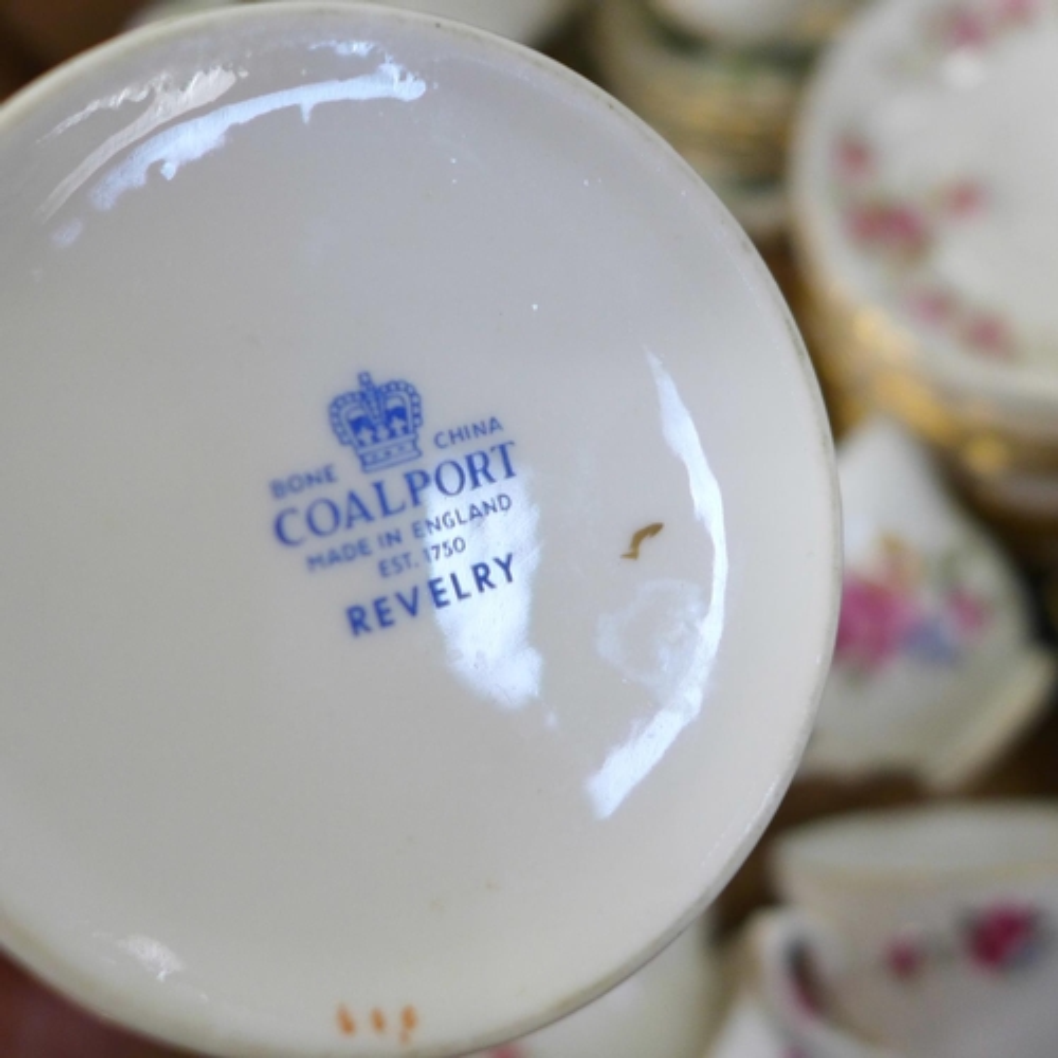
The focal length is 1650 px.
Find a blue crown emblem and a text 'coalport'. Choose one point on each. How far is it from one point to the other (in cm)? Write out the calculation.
Blue crown emblem: pixel (379, 422), depth ≈ 12.6 cm
Text 'coalport': pixel (392, 496), depth ≈ 12.7 cm
Gap in the image plane ≈ 0.6 cm
Depth gap = 12.7 - 12.6 = 0.1 cm
Distance = √(gap in the image plane² + depth gap²) = √(0.6² + 0.1²) = 0.6 cm
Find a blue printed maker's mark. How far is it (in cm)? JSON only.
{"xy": [400, 506], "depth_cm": 12.7}
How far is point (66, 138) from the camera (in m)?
0.119
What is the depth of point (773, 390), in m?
0.129
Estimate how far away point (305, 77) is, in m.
0.122
